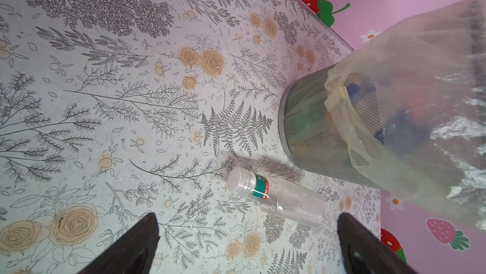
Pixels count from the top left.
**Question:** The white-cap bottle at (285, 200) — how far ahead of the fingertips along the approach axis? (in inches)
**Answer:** About 6.1 in

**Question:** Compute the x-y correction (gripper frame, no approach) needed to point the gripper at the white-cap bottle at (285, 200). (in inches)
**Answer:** Right 2.3 in, then down 6.7 in

